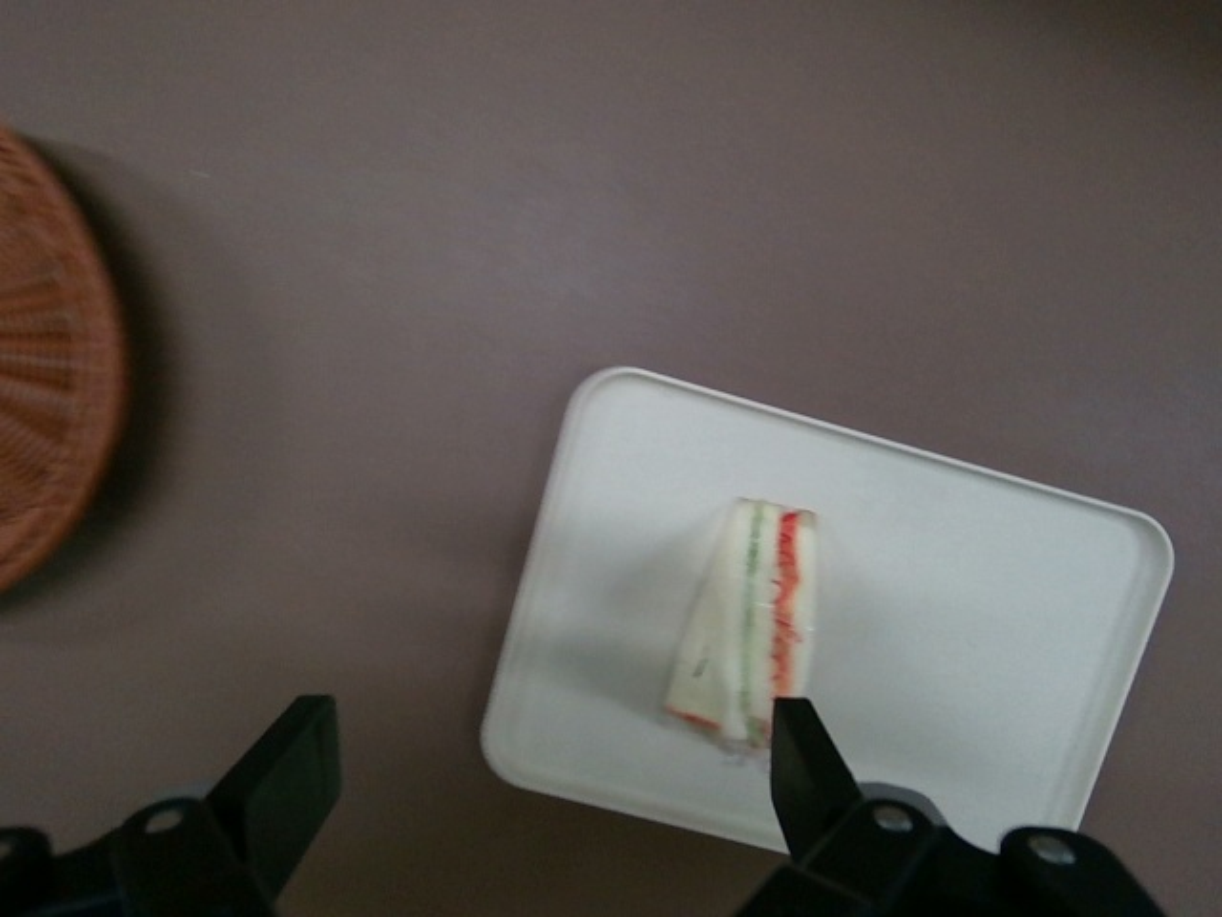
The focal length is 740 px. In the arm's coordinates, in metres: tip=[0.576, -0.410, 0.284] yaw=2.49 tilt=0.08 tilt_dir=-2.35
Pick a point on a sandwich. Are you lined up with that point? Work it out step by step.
Sandwich: at (751, 623)
Spot straight below the gripper: (588, 516)
Gap right in the picture ≈ 0.094 m
Gap up in the picture ≈ -0.060 m
Picture right, in the arm's axes = (cos(yaw), sin(yaw)) = (cos(2.49), sin(2.49)) = (-0.795, 0.606)
Picture up, in the arm's axes = (-sin(yaw), cos(yaw)) = (-0.606, -0.795)
Move = gap right × picture right + gap up × picture up = 0.094 × (-0.795, 0.606) + (-0.060) × (-0.606, -0.795) = (-0.038, 0.105) m
New position = tip + move = (0.576, -0.410) + (-0.038, 0.105) = (0.538, -0.305) m
Length of the move = √((-0.038)² + 0.105²) = 0.112 m
Lined up (within 0.02 m)? 0.112 ≥ 0.02, so no
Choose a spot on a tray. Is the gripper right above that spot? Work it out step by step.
Tray: at (974, 574)
Spot straight below the gripper: (588, 516)
Gap right in the picture ≈ 0.235 m
Gap up in the picture ≈ -0.038 m
Picture right, in the arm's axes = (cos(yaw), sin(yaw)) = (cos(2.49), sin(2.49)) = (-0.795, 0.606)
Picture up, in the arm's axes = (-sin(yaw), cos(yaw)) = (-0.606, -0.795)
Move = gap right × picture right + gap up × picture up = 0.235 × (-0.795, 0.606) + (-0.038) × (-0.606, -0.795) = (-0.164, 0.173) m
New position = tip + move = (0.576, -0.410) + (-0.164, 0.173) = (0.412, -0.237) m
Length of the move = √((-0.164)² + 0.173²) = 0.238 m
Lined up (within 0.02 m)? 0.238 ≥ 0.02, so no
